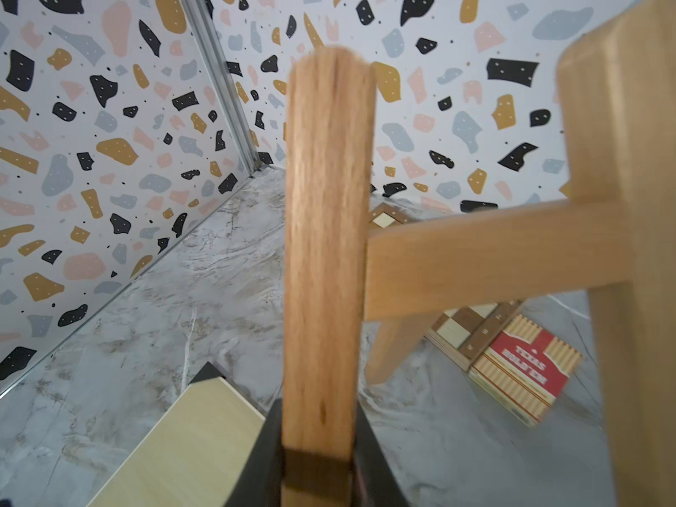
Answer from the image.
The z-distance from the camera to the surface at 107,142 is 0.46 m.
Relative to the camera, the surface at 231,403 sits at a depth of 0.33 m.
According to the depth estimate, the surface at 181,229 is 0.61 m from the camera.
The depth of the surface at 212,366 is 0.36 m.
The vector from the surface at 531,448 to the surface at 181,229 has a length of 0.66 m.
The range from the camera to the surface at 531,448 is 0.28 m.
